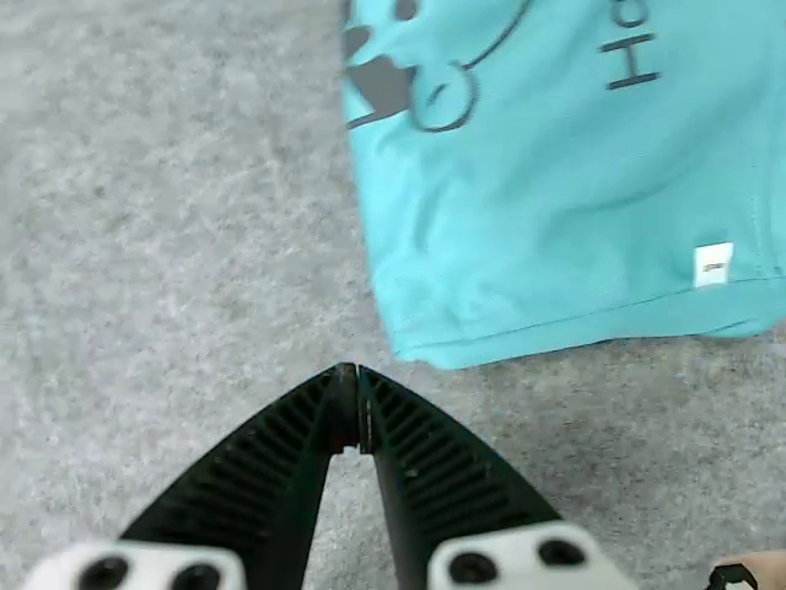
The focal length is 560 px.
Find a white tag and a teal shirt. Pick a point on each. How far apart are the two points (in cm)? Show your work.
White tag: at (710, 258), depth ≈ 22.1 cm
Teal shirt: at (555, 153), depth ≈ 20.7 cm
Difference in the image plane ≈ 7.6 cm
Depth difference = 22.1 − 20.7 = 1.4 cm
Straight-line distance = √(difference in the image plane² + depth difference²) = √(7.6² + 1.4²) = 7.7 cm
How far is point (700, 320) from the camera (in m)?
0.226
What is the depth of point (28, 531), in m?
0.251
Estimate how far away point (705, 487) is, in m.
0.250
